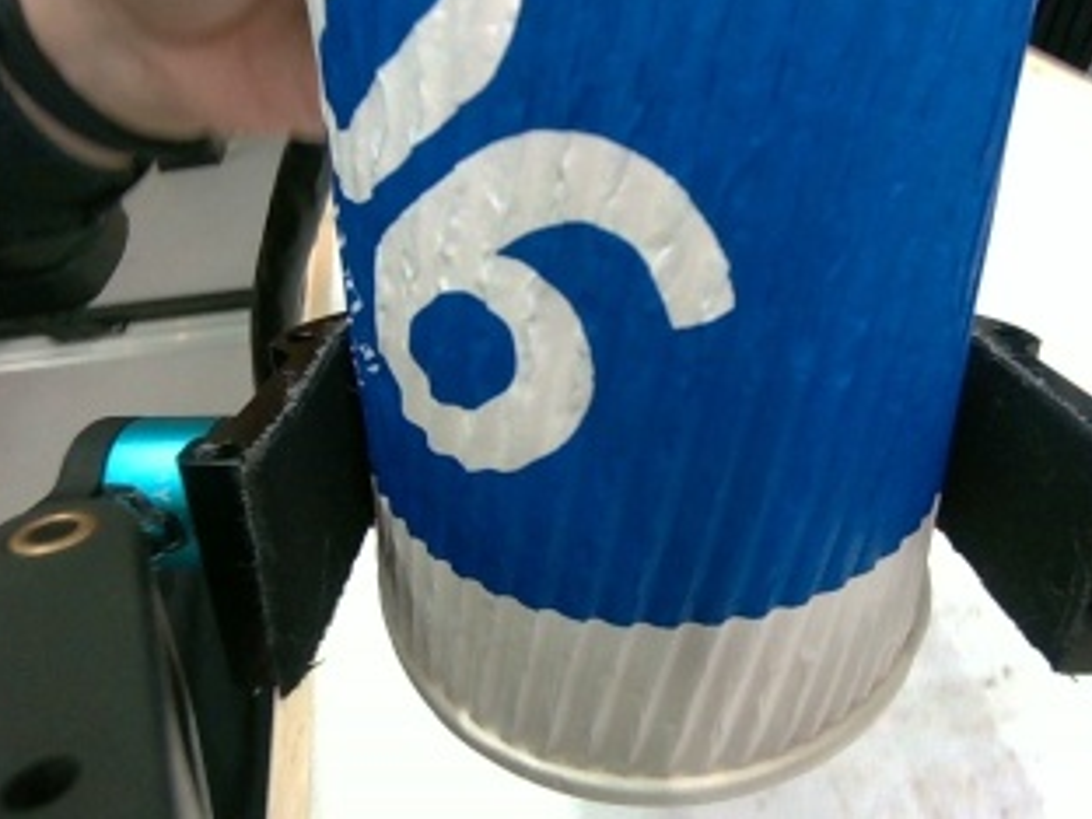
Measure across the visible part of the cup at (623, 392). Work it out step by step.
Physical size ≈ 6.4 cm
Edges: (362, 392), (957, 392)
Size in pixels = 957 - 362 = 595 px
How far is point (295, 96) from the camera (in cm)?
19.1
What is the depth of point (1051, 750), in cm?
20.8
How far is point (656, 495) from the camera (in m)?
0.072
